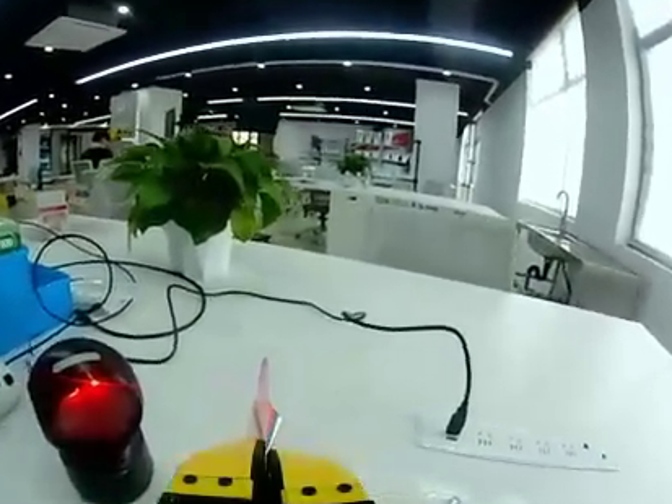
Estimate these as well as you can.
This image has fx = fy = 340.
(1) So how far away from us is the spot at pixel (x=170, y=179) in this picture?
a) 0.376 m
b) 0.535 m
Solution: b
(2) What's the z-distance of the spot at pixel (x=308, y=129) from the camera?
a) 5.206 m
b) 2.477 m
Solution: a
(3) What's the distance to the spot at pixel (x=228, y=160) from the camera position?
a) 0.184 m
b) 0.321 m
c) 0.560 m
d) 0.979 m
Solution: c
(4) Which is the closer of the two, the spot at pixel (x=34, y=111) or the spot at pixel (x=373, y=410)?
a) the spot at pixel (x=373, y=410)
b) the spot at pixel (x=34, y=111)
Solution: a
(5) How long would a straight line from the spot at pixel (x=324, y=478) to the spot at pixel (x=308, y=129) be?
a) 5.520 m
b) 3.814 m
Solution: a
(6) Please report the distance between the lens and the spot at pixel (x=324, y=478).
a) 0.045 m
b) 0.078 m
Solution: b
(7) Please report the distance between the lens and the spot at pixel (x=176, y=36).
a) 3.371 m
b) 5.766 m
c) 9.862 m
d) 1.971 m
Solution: a
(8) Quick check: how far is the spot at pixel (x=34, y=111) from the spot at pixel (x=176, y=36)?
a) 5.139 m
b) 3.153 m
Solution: b
